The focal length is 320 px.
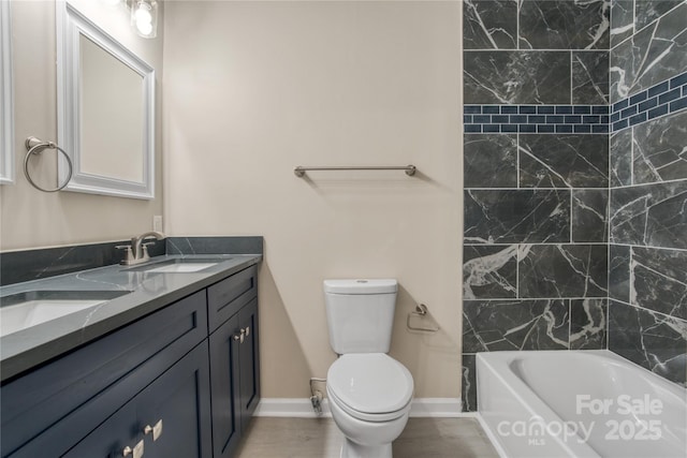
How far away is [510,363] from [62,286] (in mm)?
1939

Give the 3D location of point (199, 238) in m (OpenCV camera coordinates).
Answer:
(-0.82, 0.06, 1.82)

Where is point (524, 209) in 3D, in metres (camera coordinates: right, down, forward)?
(1.00, -0.11, 1.76)

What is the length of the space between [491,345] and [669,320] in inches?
30.1

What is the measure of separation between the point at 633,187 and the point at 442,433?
158 centimetres

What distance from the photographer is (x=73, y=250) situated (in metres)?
1.24

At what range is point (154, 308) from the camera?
851mm

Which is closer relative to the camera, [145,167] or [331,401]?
[331,401]

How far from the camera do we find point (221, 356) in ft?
4.30

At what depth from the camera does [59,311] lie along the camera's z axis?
92 cm

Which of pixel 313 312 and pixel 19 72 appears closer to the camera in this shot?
pixel 19 72

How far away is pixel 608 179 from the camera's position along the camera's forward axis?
1.74 meters

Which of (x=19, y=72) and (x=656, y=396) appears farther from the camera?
(x=656, y=396)

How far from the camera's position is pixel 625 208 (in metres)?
1.65

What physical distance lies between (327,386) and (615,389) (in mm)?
1405

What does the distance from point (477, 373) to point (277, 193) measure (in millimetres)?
1499

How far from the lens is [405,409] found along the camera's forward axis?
118 centimetres

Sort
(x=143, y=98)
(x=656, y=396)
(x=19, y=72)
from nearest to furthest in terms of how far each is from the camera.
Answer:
1. (x=19, y=72)
2. (x=656, y=396)
3. (x=143, y=98)

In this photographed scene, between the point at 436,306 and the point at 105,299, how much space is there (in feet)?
4.98

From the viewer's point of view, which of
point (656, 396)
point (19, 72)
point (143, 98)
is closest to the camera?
point (19, 72)

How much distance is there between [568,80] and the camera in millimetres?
1744

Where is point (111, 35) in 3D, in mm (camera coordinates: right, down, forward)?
(-1036, -862, 1425)

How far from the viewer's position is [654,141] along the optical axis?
147 cm
